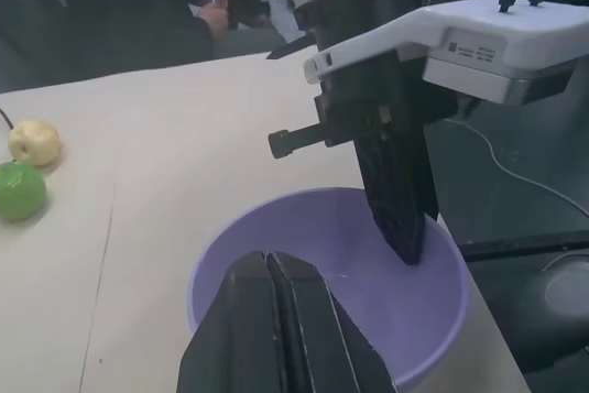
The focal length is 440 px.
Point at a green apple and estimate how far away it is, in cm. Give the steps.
Location: (12, 186)
Opposite edges: (14, 162), (14, 220)
Size in the image = 220 - 162 = 58 px
Physical size: about 6.9 cm
Distance = focal length * physical size / size in the image = 440 * 6.9 / 58 = 52.3 cm
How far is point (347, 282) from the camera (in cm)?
25.7
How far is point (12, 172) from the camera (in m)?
0.505
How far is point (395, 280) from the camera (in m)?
0.242
